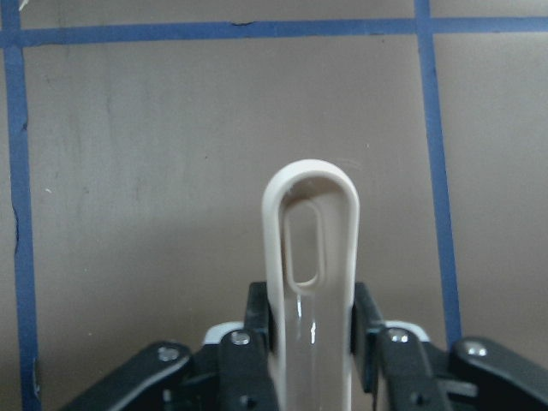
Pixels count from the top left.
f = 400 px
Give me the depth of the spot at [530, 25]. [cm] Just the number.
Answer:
25.0
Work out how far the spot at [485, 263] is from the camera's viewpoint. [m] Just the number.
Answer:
0.239
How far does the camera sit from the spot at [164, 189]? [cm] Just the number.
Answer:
22.4
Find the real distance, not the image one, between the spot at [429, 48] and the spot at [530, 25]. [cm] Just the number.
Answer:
6.9
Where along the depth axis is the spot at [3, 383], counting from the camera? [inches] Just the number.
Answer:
8.3
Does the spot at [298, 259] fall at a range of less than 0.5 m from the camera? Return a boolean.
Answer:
True
